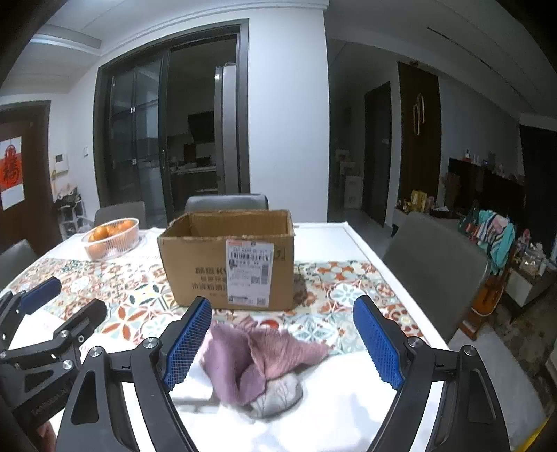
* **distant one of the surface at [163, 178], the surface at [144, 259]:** the surface at [163, 178]
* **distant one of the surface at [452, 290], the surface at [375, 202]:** the surface at [375, 202]
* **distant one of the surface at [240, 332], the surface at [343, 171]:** the surface at [343, 171]
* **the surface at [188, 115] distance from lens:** 3.07m
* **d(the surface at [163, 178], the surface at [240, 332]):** 1.76m
